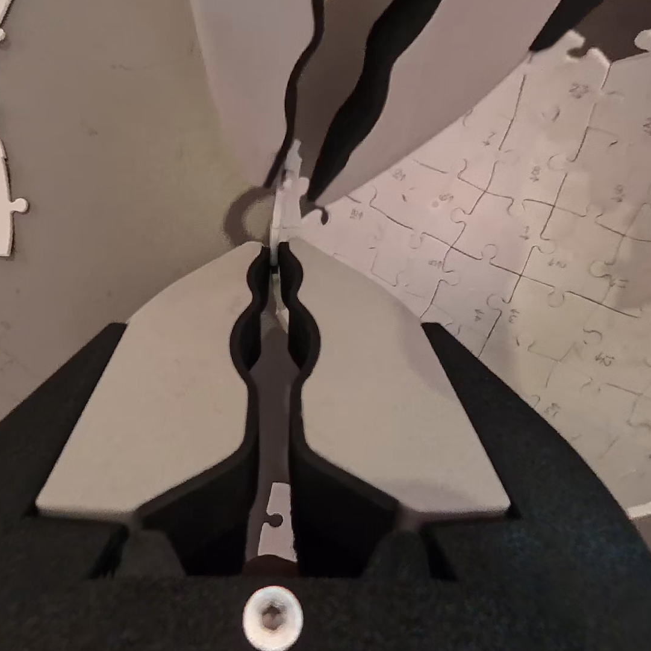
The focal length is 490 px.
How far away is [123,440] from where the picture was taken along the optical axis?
0.234 feet

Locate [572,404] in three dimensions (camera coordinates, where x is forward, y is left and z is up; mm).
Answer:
(162, -75, -23)

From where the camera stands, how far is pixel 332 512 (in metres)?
0.074

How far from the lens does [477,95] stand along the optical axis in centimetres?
9.4

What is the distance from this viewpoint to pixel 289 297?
123mm

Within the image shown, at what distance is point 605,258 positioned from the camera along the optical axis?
16.8cm

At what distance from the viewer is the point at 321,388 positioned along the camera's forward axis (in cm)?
8.2

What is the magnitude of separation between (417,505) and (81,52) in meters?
0.220

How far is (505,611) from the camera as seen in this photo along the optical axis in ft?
0.180

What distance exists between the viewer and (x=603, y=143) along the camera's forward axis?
15.8cm

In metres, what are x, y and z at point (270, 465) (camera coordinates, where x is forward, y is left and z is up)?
(0.193, 0.023, -0.053)

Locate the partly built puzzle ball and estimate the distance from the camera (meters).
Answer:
(579, 267), 0.175 meters

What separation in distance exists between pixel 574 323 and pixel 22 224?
0.211 meters

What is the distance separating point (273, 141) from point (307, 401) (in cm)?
5.8
